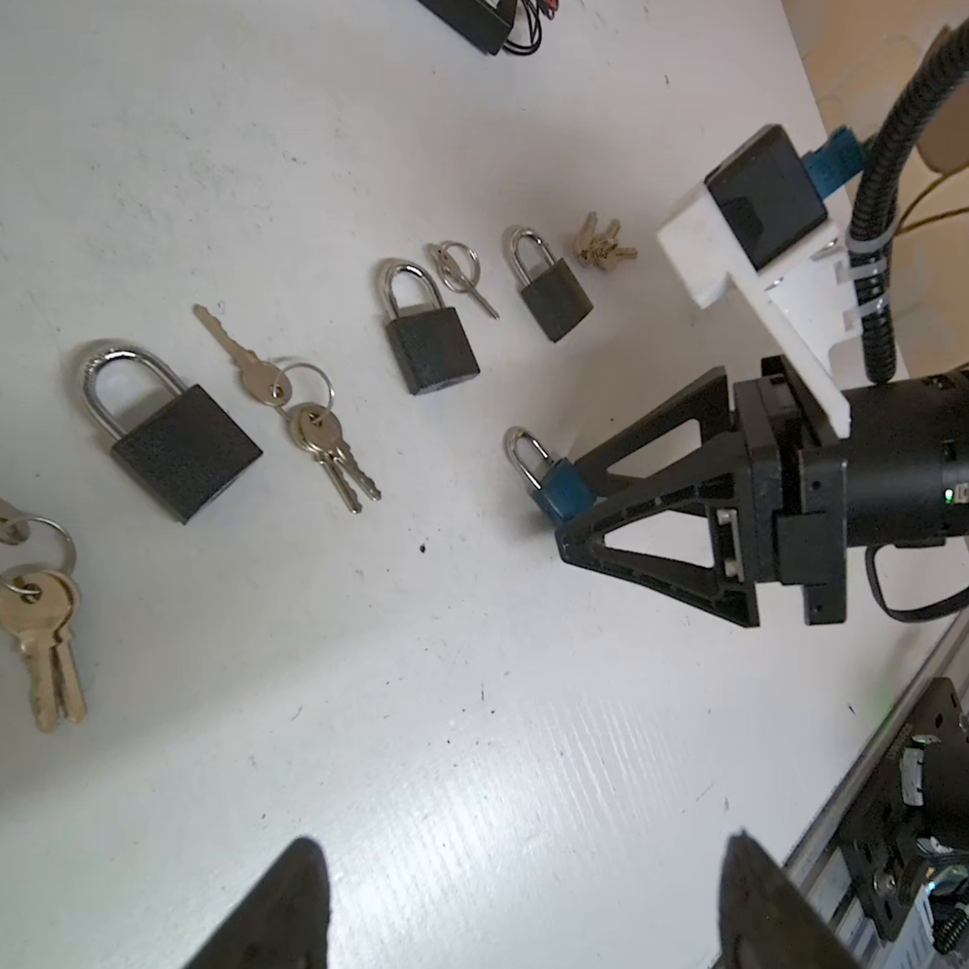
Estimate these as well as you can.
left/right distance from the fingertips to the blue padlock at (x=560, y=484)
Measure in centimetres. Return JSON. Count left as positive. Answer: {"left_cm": -1.7}
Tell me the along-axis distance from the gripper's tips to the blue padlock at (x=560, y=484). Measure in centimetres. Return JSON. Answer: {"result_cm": 18.9}
